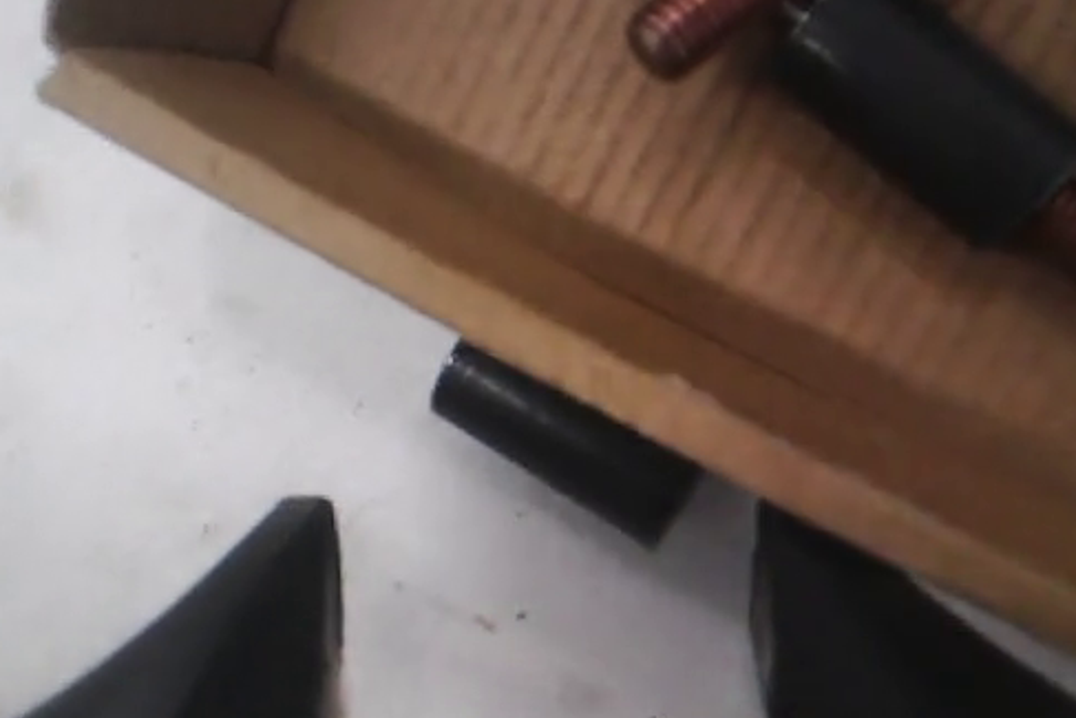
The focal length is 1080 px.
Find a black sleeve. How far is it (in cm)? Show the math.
Pixel: (564, 438)
Edge pixels: (444, 363), (679, 511)
Size in the image = √((679 - 444)² + (511 - 363)²) = 278 px
True size ≈ 3.4 cm
Depth = focal length · true size / size in the image = 1080 · 3.4 / 278 = 13.2 cm
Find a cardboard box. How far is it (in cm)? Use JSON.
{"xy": [573, 305], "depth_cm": 12.0}
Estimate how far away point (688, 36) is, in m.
0.119
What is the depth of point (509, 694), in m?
0.149
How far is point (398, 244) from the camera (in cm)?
11.1
